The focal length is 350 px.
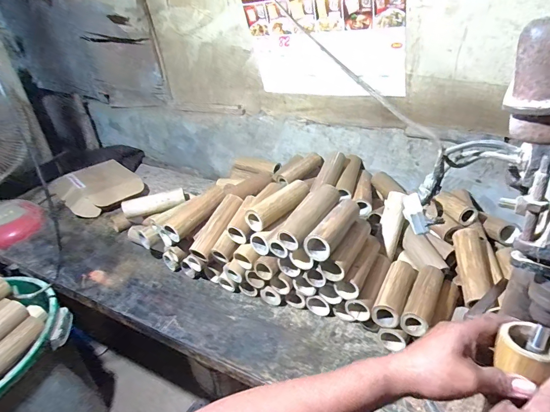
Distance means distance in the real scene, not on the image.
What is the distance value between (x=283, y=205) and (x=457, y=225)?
1.458 ft

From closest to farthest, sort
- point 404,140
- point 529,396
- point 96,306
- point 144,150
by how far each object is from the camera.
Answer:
point 529,396, point 96,306, point 404,140, point 144,150

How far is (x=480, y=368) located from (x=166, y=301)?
71.4 cm

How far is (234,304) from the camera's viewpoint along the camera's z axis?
2.747 feet

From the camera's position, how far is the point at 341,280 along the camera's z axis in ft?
2.280

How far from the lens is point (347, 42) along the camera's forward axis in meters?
0.937

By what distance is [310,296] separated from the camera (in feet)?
2.580

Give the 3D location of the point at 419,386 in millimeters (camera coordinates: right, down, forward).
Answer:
(147, 184, 353)

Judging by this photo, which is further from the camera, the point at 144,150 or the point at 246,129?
the point at 144,150

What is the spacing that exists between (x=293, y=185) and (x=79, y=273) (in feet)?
2.252

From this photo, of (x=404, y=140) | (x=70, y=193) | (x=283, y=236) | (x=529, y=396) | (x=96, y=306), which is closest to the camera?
(x=529, y=396)

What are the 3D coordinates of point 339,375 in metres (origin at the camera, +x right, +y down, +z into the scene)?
(0.071, 0.185, 0.377)

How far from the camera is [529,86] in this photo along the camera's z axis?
0.229m

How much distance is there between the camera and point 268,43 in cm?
106.5

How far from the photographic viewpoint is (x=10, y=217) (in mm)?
1142

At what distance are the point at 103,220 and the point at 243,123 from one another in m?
0.612

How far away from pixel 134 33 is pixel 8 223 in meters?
0.799

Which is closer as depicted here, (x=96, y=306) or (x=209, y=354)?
(x=209, y=354)

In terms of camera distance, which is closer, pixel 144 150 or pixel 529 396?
pixel 529 396

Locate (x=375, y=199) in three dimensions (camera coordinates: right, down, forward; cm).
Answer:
(30.5, -2.1, 105.4)

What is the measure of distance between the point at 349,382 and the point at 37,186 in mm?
1441

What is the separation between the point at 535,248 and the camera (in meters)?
0.298

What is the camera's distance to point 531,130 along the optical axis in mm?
240
